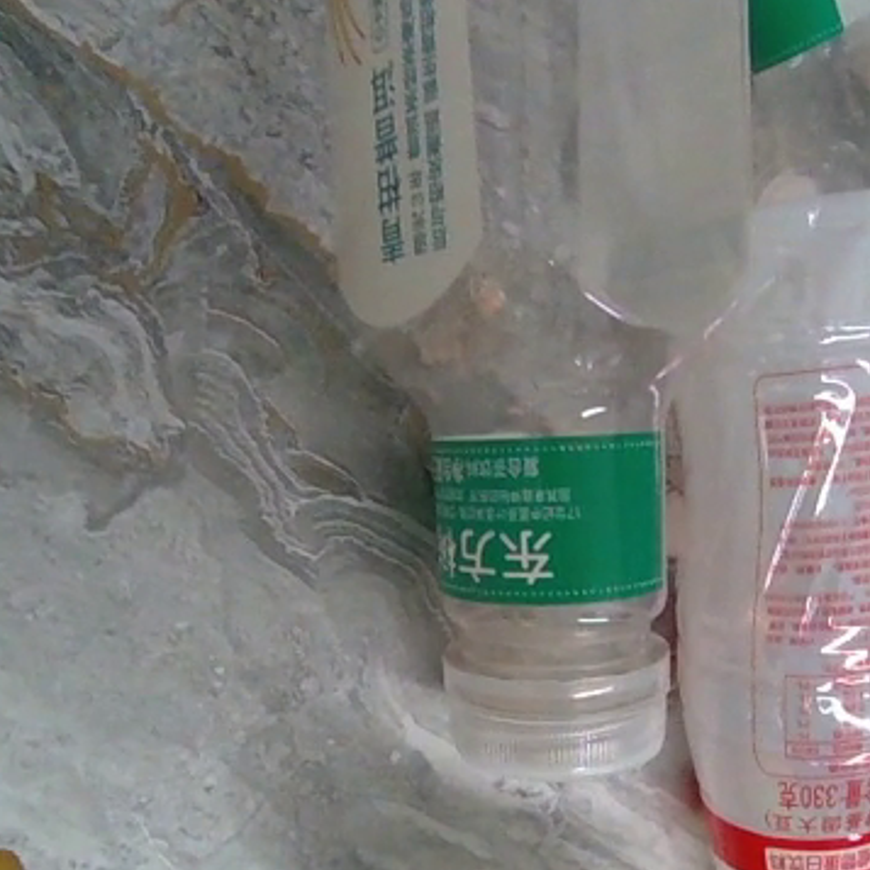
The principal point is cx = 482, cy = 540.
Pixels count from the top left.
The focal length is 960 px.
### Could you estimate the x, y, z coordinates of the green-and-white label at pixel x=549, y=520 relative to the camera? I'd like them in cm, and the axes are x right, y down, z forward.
(1.1, -0.3, 15.3)

